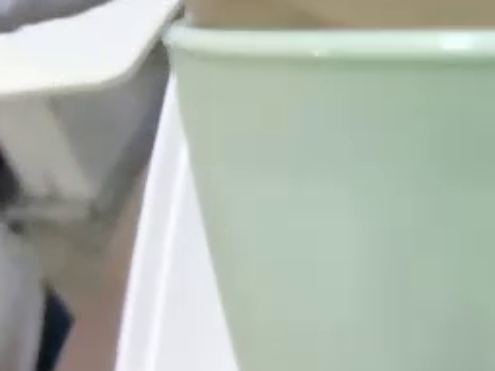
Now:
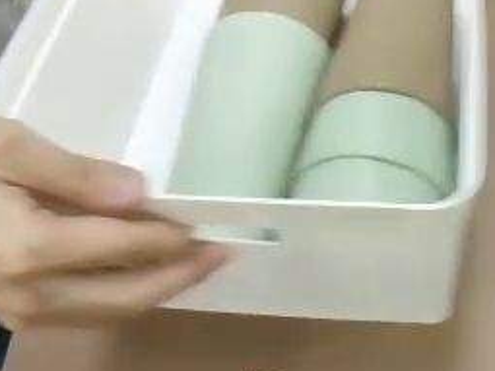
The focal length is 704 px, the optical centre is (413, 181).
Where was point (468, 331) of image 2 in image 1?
out of view
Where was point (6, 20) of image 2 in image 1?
out of view
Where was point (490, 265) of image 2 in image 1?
out of view
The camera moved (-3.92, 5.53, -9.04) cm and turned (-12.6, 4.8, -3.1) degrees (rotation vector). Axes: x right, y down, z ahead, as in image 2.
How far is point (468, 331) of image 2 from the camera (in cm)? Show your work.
Same point in image 1: out of view, so can't triangulate
Estimated depth ≈ 54.5 cm
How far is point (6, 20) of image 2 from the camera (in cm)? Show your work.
Same point in image 1: out of view, so can't triangulate
Estimated depth ≈ 56.3 cm
